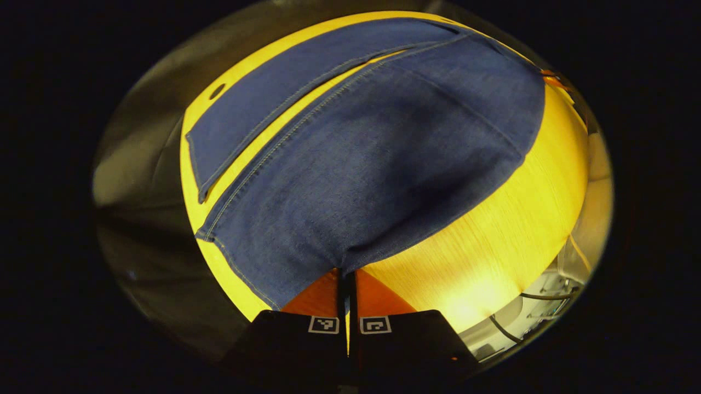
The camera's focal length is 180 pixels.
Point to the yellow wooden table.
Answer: (493, 235)
